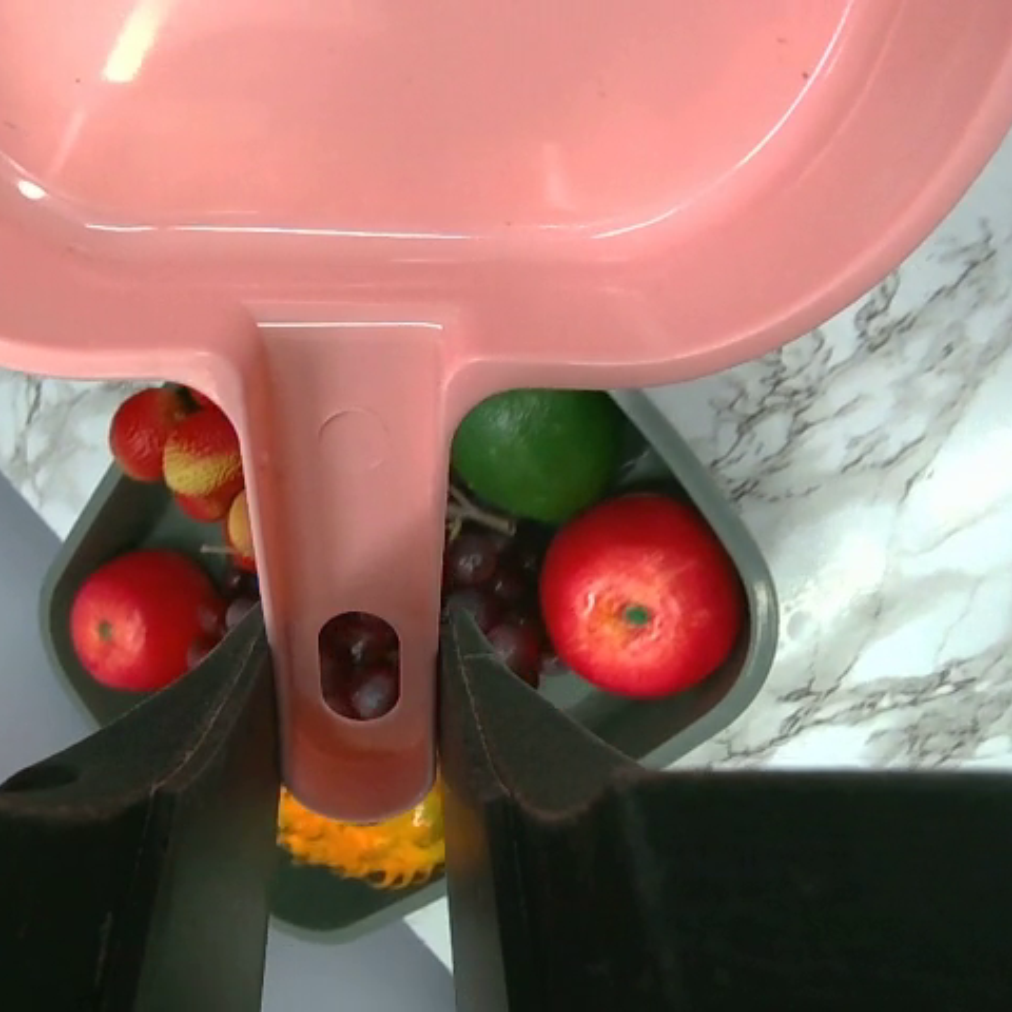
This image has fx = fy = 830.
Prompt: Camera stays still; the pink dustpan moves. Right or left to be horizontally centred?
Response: right

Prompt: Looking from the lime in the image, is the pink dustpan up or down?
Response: up

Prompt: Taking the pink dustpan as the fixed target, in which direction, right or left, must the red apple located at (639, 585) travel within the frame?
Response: left

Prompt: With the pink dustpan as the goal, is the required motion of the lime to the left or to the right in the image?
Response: left

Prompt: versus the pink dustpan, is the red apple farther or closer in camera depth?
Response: farther

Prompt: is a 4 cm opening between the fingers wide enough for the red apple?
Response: no

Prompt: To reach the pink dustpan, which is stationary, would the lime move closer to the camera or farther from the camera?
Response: closer

